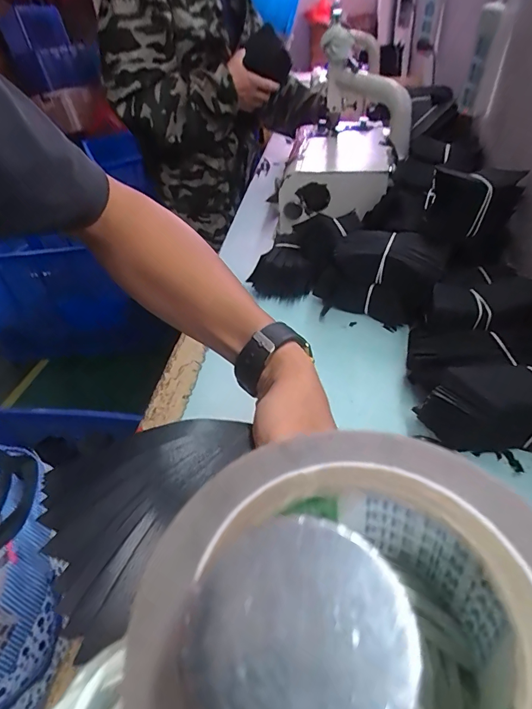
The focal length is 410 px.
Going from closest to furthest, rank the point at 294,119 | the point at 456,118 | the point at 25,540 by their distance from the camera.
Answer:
the point at 25,540 → the point at 456,118 → the point at 294,119

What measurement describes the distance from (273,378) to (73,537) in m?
0.15

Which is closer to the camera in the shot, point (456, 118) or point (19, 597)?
point (19, 597)

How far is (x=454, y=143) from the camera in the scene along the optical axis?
849 millimetres

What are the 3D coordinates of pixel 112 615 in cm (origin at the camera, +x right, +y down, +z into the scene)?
(-8.4, 14.2, 22.1)

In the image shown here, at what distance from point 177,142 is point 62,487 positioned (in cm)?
89.8

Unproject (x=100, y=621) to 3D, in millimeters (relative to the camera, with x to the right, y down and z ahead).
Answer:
(-90, 144, 220)

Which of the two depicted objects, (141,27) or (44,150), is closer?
(44,150)

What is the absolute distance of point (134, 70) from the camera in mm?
871

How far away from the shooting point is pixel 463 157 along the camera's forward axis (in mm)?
845

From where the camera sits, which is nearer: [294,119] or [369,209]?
[369,209]

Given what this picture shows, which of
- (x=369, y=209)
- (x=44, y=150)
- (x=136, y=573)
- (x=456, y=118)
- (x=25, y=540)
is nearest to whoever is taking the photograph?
(x=136, y=573)

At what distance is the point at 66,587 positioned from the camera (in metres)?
0.23

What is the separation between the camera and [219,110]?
3.076 feet

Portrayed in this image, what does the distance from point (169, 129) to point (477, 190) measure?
2.252ft

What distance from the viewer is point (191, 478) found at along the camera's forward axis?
0.24 m

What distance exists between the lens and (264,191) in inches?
51.86

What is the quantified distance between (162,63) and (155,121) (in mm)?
109

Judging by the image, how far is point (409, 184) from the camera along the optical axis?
806mm

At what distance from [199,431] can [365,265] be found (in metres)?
0.42

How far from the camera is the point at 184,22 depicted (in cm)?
88.6

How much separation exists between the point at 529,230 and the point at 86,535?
73.9 cm

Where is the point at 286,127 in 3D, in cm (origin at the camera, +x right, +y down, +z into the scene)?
(6.6, -74.5, 135.3)
